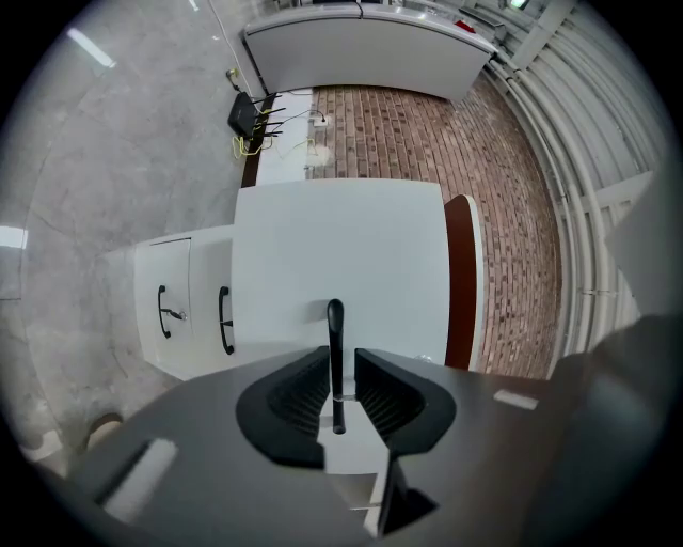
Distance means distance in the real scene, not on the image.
A straight line from the point at (378,264) to the point at (347,147) would be 99.8 cm long.
As for the point at (213,144) and the point at (488,312), the farther away is the point at (488,312).
From the viewpoint of this photo, the point at (292,288) is 12.8 cm away.
Weighing the point at (347,147) against the point at (304,341) for camera distance, the nearer is the point at (304,341).
